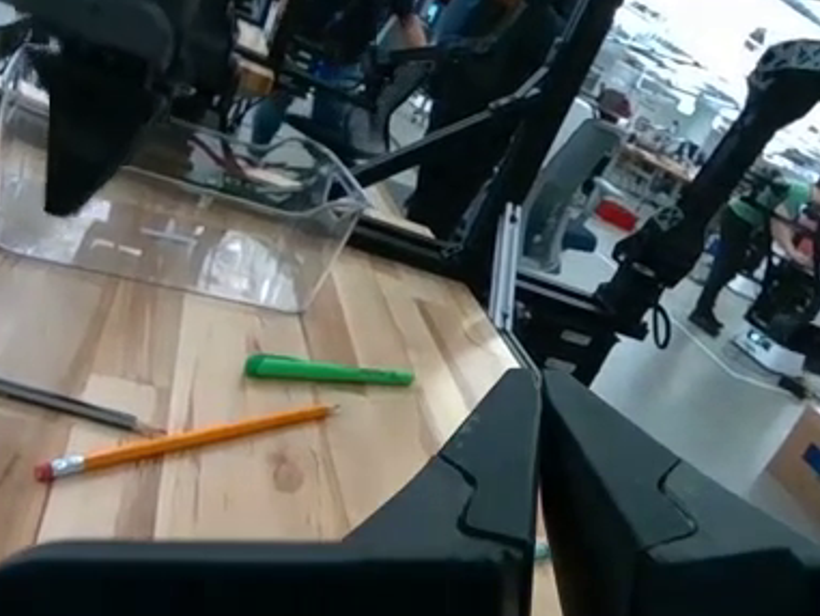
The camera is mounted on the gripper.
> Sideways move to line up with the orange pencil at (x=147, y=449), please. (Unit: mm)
181 to the left
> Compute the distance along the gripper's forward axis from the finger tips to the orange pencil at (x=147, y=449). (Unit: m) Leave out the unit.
0.203
